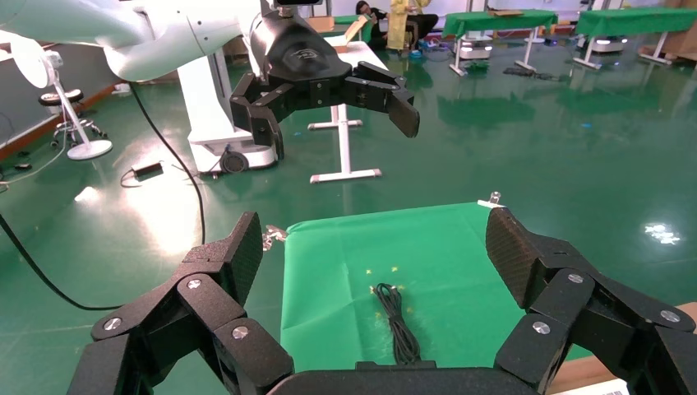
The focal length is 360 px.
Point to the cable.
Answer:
[394,325]

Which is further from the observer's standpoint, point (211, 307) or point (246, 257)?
point (246, 257)

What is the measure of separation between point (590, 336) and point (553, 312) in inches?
0.85

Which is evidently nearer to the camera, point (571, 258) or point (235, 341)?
point (235, 341)

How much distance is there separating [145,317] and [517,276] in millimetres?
115

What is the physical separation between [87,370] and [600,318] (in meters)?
0.121

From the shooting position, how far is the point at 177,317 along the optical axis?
0.094 metres

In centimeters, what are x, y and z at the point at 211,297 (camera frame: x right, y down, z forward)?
(-3.7, 2.6, 9.5)

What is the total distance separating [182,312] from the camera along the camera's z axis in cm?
9.6

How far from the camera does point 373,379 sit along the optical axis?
0.067 m

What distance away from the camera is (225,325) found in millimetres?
85

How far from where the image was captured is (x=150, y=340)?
0.293 feet

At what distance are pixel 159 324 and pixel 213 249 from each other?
3.1 centimetres

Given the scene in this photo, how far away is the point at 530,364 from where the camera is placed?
2.80 inches

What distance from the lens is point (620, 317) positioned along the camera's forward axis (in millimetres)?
91

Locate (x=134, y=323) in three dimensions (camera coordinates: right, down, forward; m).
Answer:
(-0.053, 0.030, 0.087)

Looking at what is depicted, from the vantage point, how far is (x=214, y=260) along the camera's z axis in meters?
0.113
